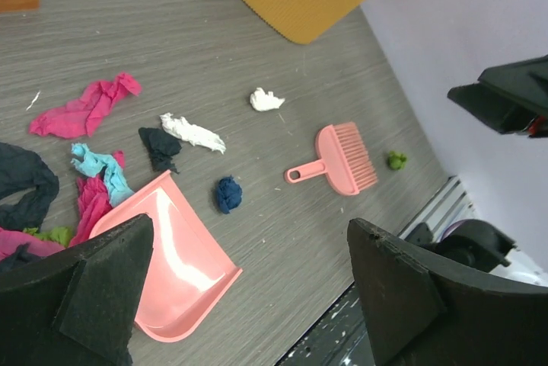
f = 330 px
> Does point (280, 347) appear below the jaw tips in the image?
Yes.
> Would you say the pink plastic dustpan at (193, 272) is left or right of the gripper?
Left, as far as I can tell.
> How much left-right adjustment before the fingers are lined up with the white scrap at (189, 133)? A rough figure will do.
Close to 7 cm left.
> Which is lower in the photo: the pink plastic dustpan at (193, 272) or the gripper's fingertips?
The pink plastic dustpan at (193, 272) is lower in the photo.
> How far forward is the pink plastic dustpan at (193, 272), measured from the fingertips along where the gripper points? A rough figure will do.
Approx. 7 cm.
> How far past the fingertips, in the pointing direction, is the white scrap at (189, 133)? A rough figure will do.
Approximately 21 cm.
